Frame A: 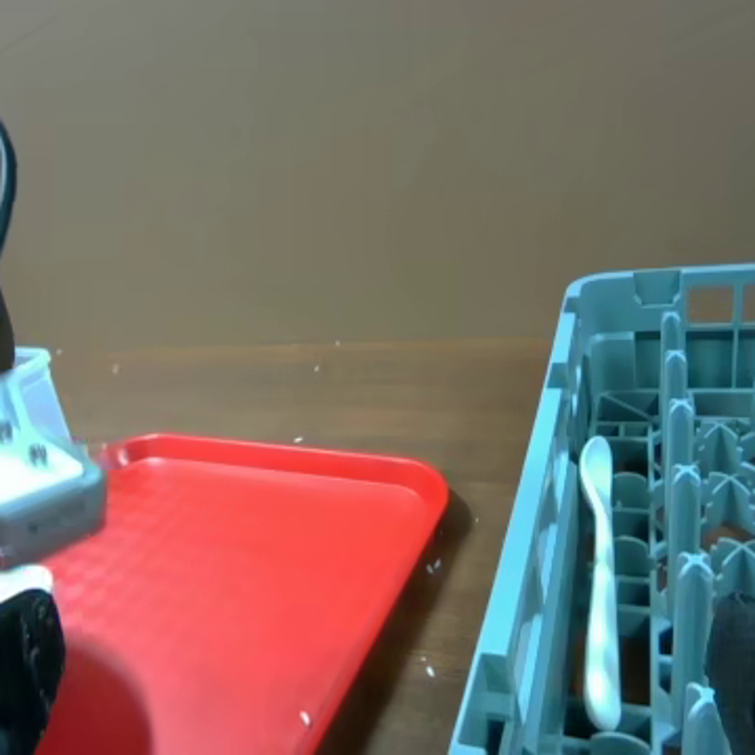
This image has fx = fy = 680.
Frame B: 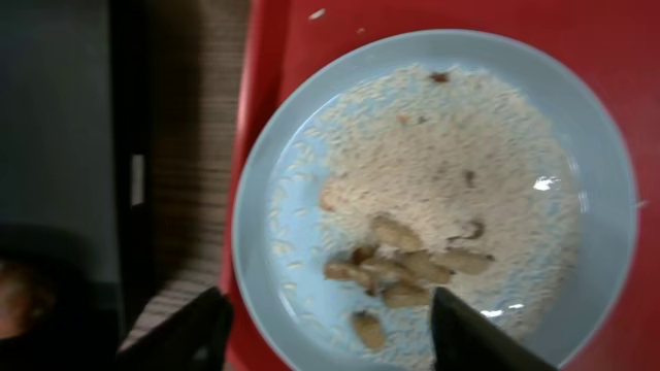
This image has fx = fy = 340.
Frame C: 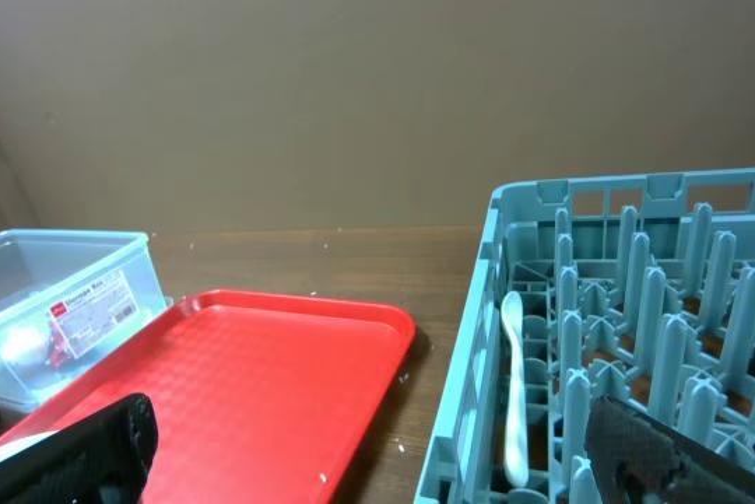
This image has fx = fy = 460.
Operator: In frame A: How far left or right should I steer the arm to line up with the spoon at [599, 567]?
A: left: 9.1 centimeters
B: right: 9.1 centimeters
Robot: B
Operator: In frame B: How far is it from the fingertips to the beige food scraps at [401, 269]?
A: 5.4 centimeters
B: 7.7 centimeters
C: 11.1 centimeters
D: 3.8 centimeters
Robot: B
